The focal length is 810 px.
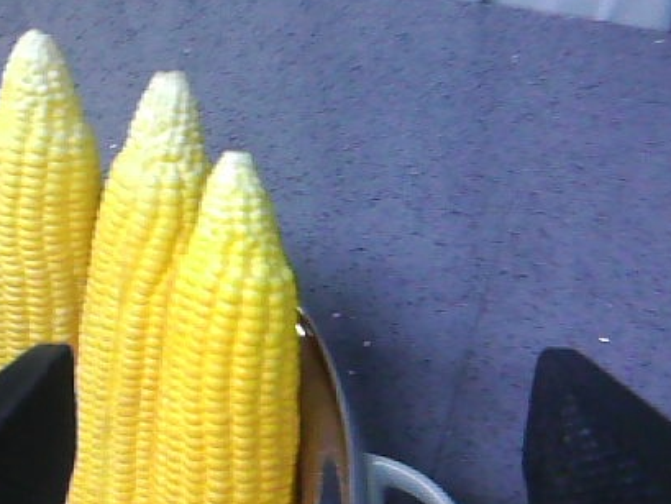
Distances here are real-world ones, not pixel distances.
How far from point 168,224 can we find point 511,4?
15.31 inches

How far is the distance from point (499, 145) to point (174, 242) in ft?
0.925

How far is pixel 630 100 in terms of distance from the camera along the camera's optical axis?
50.9cm

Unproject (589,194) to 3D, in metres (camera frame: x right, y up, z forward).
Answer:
(0.145, 0.033, 0.471)

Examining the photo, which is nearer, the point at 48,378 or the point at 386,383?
the point at 48,378

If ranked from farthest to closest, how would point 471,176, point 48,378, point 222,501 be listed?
point 471,176, point 222,501, point 48,378

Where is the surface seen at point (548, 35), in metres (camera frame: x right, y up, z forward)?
(0.144, 0.147, 0.548)

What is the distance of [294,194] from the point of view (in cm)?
48.9

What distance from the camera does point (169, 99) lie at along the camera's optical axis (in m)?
0.265

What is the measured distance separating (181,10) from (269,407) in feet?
1.395

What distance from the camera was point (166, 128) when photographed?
264 mm

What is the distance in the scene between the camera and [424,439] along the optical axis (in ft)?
1.314

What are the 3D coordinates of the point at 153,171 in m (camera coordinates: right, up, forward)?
(-0.060, 0.026, 0.264)

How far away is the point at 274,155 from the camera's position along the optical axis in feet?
1.665

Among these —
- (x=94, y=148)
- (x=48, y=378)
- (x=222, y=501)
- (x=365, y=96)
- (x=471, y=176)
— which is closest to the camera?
(x=48, y=378)

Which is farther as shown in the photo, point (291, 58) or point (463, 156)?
point (291, 58)

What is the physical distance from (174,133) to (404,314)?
0.207 metres

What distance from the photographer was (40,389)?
3.95 inches

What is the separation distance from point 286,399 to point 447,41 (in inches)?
14.34

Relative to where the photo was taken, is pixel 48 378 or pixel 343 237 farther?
pixel 343 237

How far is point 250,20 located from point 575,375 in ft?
1.697

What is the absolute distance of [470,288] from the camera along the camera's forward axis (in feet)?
1.455

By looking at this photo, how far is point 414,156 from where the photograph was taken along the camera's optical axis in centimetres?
49.7
